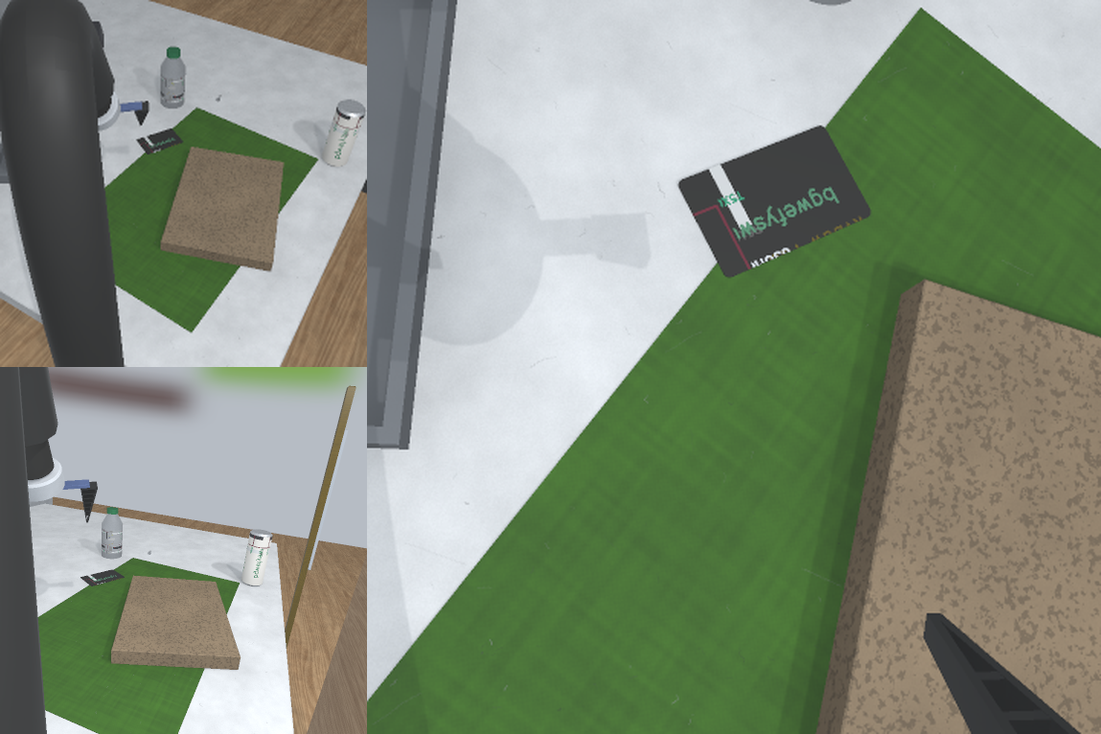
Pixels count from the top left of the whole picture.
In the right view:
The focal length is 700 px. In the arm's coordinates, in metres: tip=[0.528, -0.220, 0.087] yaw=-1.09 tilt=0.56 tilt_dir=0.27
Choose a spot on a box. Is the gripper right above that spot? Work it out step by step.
Box: pixel (1055, 529)
Where the gripper would land: (591, 568)
Offset right in the picture ~ 0.202 m
Offset up in the picture ~ 0.013 m
Picture right, in the arm's axes = (cos(yaw), sin(yaw)) = (cos(-1.09), sin(-1.09)) = (0.462, -0.887)
Picture up, in the arm's axes = (-sin(yaw), cos(yaw)) = (0.887, 0.462)
Move = offset right * picture right + offset up * picture up = 0.202 * (0.462, -0.887) + 0.013 * (0.887, 0.462) = (0.105, -0.173) m
New position = tip + move = (0.528, -0.220) + (0.105, -0.173) = (0.633, -0.393) m
Distance to move = sqrt(0.105**2 + (-0.173)**2) = 0.202 m
Lined up (within 0.02 m)? 0.202 >= 0.02, so no
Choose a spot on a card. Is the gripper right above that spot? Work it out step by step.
Card: pixel (774, 200)
Where the gripper would land: (591, 568)
Offset right in the picture ~ 0.089 m
Offset up in the picture ~ 0.172 m
Picture right, in the arm's axes = (cos(yaw), sin(yaw)) = (cos(-1.09), sin(-1.09)) = (0.462, -0.887)
Picture up, in the arm's axes = (-sin(yaw), cos(yaw)) = (0.887, 0.462)
Move = offset right * picture right + offset up * picture up = 0.089 * (0.462, -0.887) + 0.172 * (0.887, 0.462) = (0.194, 0.001) m
New position = tip + move = (0.528, -0.220) + (0.194, 0.001) = (0.722, -0.219) m
Distance to move = sqrt(0.194**2 + 0.001**2) = 0.194 m
Lined up (within 0.02 m)? 0.194 >= 0.02, so no
